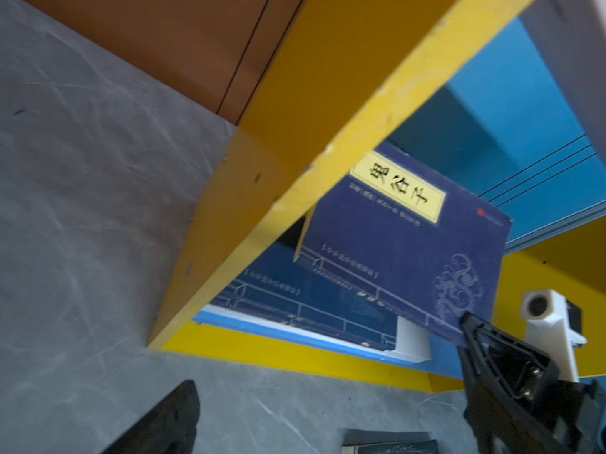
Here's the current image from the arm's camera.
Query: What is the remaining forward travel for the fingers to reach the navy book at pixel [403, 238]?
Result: About 152 mm
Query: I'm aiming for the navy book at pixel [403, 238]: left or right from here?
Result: Right
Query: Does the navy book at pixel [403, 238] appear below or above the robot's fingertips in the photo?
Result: Above
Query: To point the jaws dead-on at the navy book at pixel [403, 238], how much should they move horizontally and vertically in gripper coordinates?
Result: 60 mm right / 21 mm down
